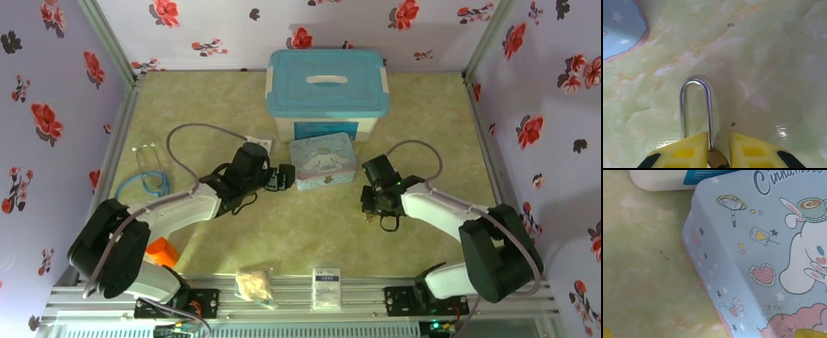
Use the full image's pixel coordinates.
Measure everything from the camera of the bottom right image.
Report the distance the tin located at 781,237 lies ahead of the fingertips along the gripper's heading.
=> 7.2 centimetres
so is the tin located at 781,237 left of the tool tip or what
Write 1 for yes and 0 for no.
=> 0
